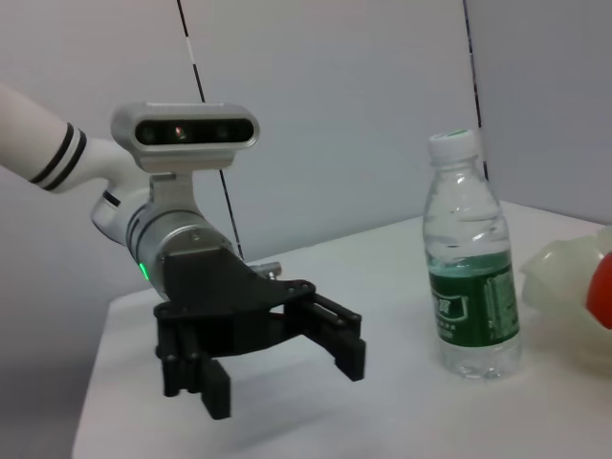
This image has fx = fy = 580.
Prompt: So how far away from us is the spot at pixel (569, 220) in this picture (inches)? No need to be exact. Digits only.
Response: 29

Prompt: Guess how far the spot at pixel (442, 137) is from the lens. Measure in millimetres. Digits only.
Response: 396

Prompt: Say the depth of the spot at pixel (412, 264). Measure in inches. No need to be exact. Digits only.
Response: 28

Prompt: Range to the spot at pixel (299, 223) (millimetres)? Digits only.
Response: 877

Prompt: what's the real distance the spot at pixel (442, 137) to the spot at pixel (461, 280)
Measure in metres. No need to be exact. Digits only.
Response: 0.10

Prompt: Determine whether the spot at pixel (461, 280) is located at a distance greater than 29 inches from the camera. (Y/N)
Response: N

